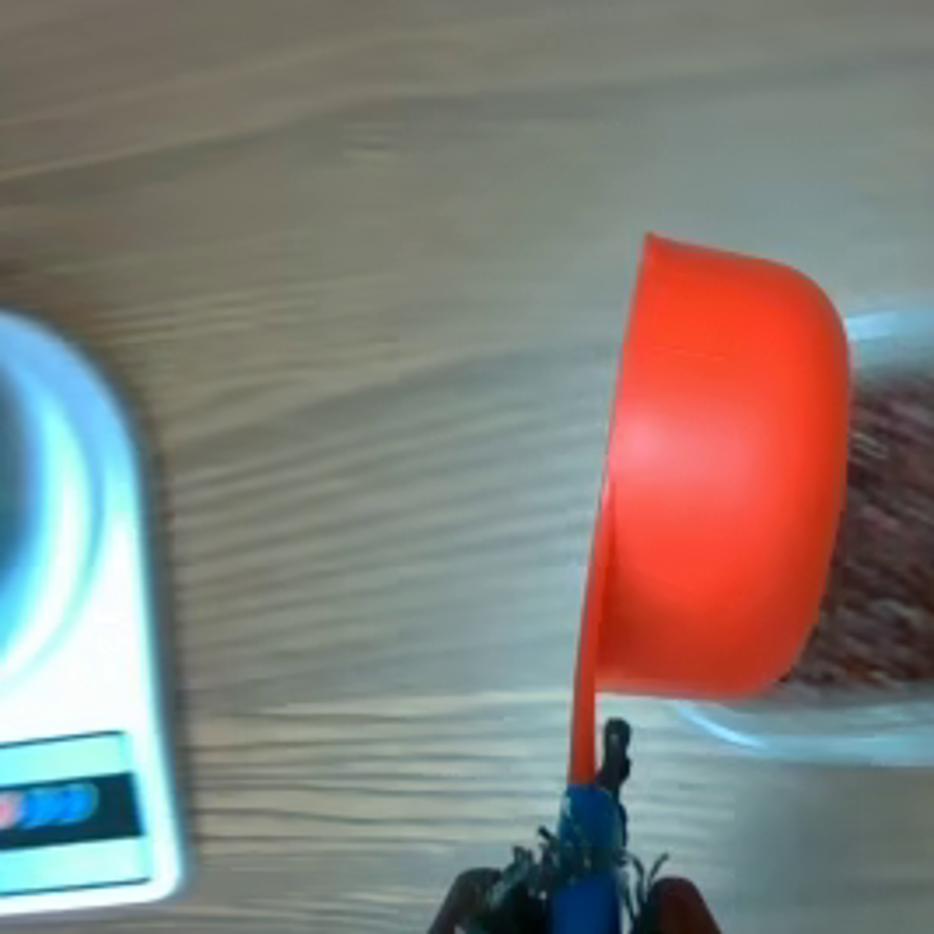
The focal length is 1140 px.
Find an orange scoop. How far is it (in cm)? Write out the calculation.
Pixel: (729, 432)
Edges: (692, 696), (755, 260)
Size in pixels = √((755 − 692)² + (696 − 260)²) = 441 px
True size ≈ 5.7 cm
Distance = focal length × true size / size in pixels = 1140 × 5.7 / 441 = 14.7 cm
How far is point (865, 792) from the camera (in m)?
0.372
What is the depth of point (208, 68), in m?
0.428
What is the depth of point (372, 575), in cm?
40.5
